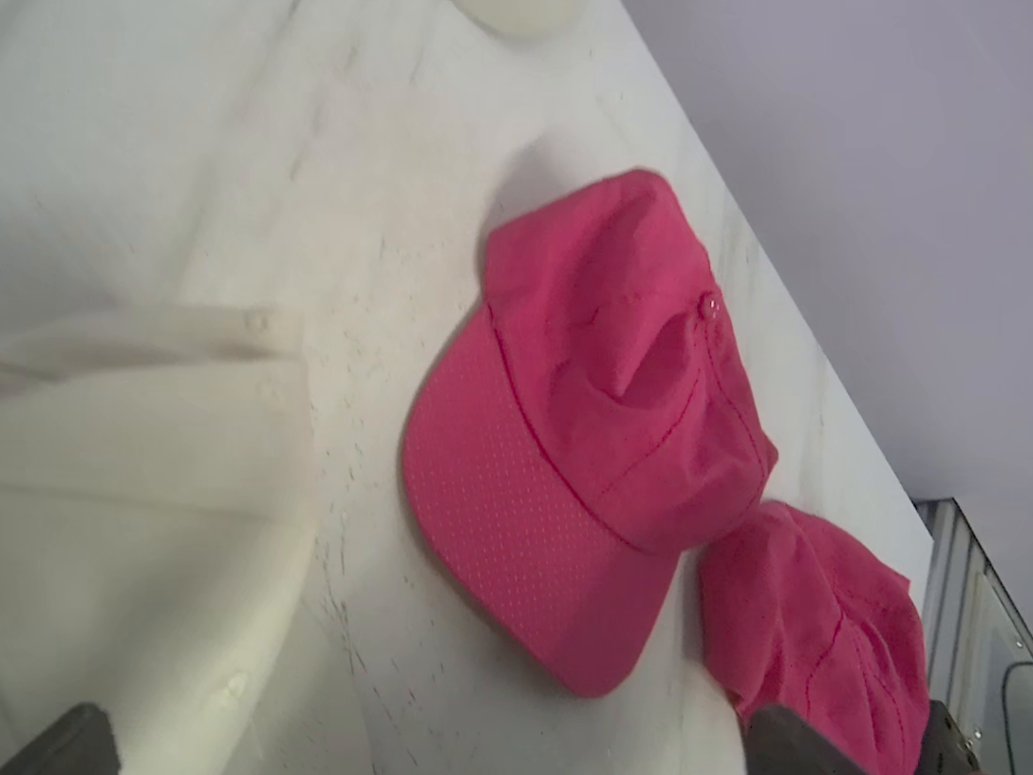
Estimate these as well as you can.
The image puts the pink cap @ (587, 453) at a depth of 0.303m.
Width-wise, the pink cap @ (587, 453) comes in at 0.172m.
